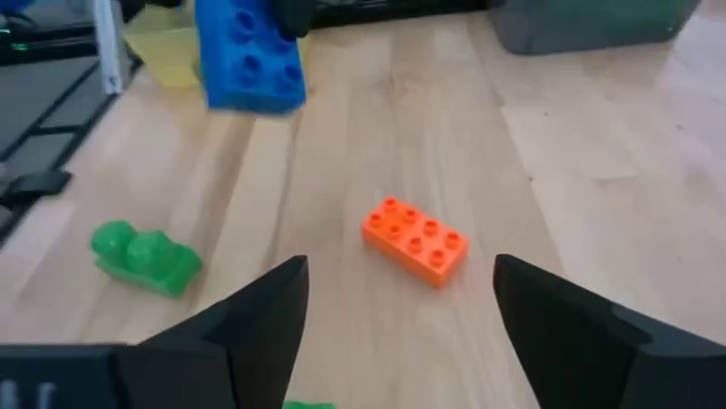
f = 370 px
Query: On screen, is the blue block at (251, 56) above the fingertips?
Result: yes
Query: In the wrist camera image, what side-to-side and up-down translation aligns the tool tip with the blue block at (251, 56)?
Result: left: 49 mm / up: 60 mm
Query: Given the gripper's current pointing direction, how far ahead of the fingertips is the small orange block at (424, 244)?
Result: 104 mm
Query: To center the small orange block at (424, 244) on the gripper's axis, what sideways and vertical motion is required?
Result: right: 26 mm / down: 43 mm
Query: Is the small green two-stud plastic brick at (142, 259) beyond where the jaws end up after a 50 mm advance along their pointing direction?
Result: yes
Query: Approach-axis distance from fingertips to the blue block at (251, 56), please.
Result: 40 mm
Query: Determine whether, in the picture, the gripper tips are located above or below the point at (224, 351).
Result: above
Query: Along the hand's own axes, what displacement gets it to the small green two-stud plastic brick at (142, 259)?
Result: left: 145 mm / down: 51 mm / forward: 100 mm
